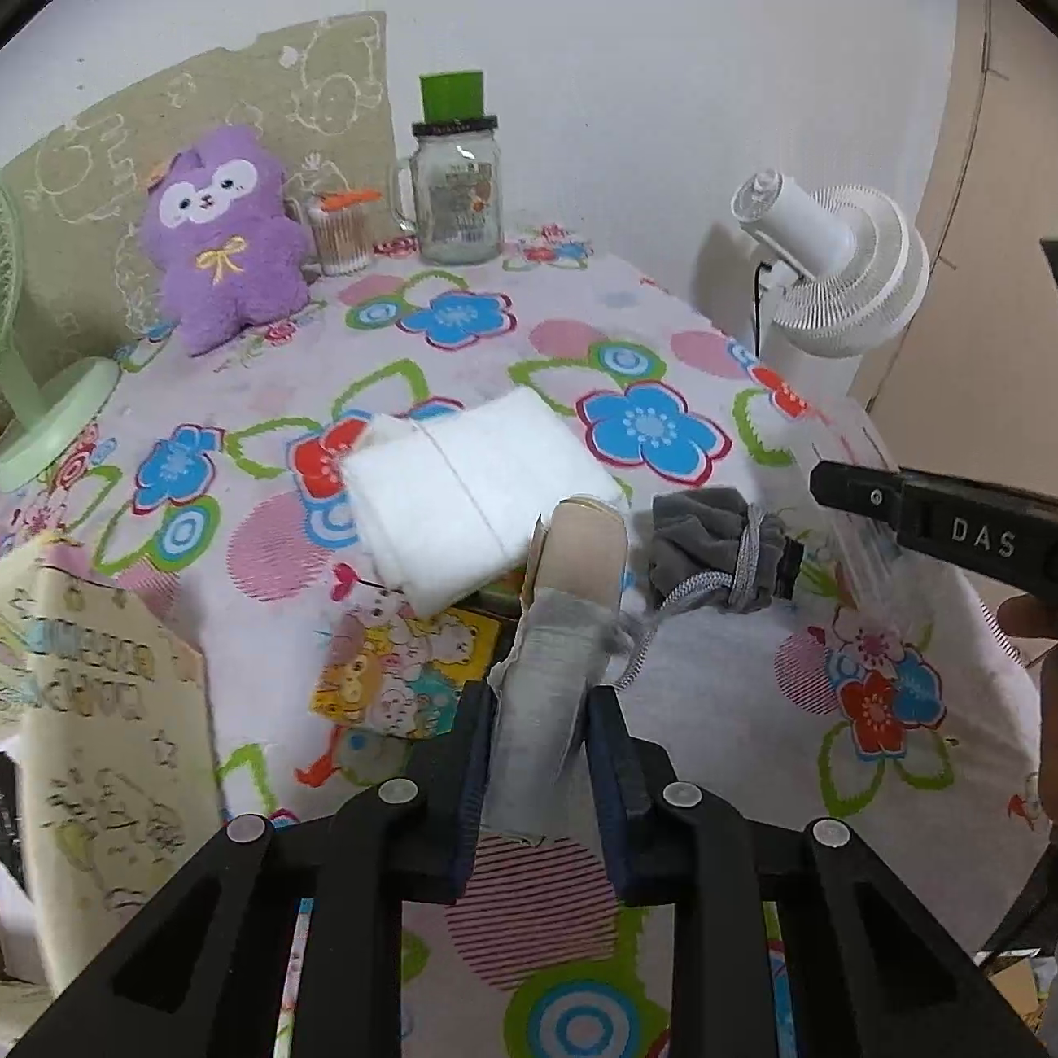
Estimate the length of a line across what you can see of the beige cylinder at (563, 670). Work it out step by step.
True size ≈ 2.4 cm
Opposite edges: (508, 657), (600, 679)
Apparent size = √((600 - 508)² + (679 - 657)²) = 95 px
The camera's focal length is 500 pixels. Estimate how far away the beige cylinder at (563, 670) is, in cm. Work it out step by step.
Distance from the camera = focal length · true size / apparent size = 500 · 2.4 / 95 = 12.6 cm
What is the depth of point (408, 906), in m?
0.134
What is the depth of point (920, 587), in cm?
15.0
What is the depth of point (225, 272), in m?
0.289
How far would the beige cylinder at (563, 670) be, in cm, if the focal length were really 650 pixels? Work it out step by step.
Distance from the camera = focal length · true size / apparent size = 650 · 2.4 / 95 = 16.4 cm
